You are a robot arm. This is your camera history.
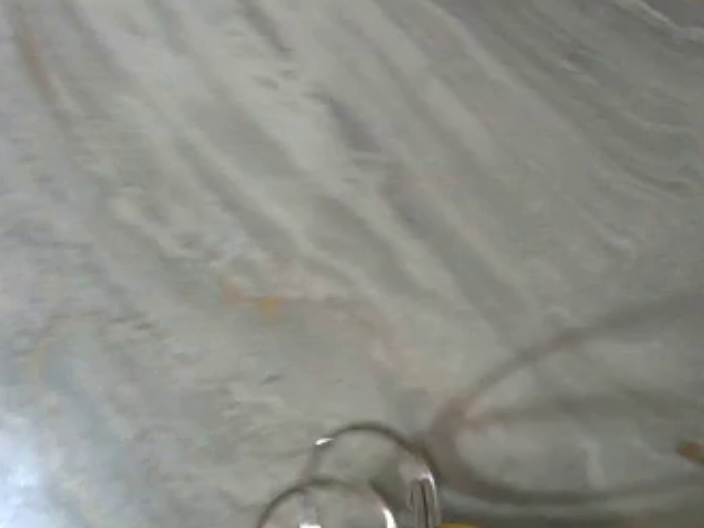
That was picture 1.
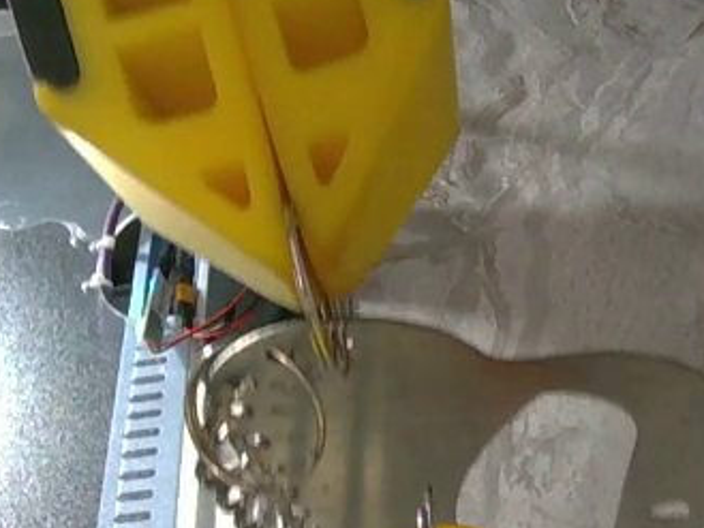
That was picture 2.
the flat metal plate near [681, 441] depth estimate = 38.4cm
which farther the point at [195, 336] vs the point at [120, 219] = the point at [120, 219]
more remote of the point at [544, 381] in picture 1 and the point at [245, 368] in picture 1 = the point at [245, 368] in picture 1
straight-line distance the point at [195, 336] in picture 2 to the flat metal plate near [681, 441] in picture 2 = 25.5cm
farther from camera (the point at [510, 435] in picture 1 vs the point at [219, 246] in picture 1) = the point at [219, 246] in picture 1
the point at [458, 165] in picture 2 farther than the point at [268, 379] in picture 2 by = 39.3cm
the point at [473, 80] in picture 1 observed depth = 11.2cm
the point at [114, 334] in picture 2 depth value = 48.3cm
